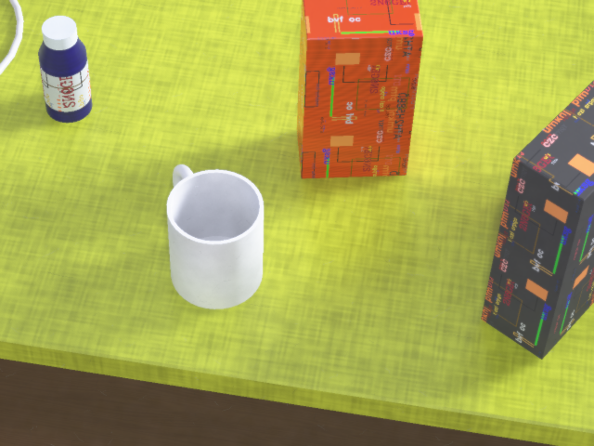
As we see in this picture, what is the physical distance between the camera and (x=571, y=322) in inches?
50.34

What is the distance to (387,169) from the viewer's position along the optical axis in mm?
1381

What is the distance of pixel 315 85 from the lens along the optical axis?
129.1 centimetres

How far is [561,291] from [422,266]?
0.16 metres

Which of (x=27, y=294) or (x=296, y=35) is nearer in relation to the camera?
(x=27, y=294)

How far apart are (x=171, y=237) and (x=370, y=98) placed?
0.688ft

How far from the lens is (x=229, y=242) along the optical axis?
4.018 ft

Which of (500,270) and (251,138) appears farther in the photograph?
(251,138)

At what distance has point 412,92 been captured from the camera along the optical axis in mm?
1306

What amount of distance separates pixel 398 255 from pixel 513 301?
13.0 cm

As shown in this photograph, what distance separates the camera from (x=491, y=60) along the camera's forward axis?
148.5cm

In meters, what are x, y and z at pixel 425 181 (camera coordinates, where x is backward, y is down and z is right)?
(-1.386, -0.037, 0.116)

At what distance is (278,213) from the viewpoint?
1358 millimetres

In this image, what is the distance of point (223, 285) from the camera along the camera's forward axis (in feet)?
4.16

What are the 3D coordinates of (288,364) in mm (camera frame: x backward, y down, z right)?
(-1258, 116, -7)

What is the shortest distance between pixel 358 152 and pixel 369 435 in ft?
2.54

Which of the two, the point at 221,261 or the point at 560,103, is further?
the point at 560,103
